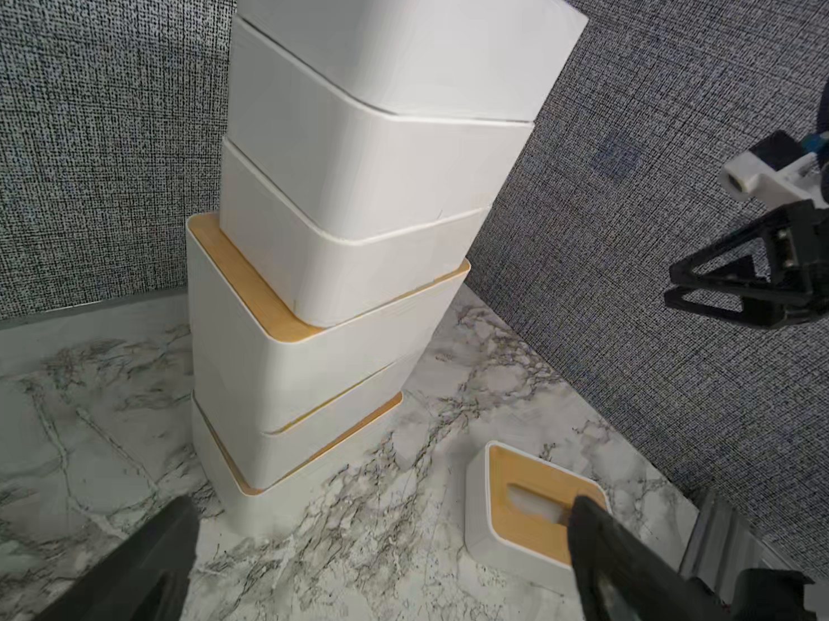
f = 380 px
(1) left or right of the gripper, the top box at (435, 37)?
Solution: right
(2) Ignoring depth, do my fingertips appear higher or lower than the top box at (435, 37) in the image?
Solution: lower
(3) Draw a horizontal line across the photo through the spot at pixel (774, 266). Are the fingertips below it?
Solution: yes
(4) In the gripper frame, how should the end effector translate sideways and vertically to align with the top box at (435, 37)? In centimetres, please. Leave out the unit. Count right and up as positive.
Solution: (3, 11)
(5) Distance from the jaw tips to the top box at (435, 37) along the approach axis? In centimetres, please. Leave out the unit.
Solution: 12
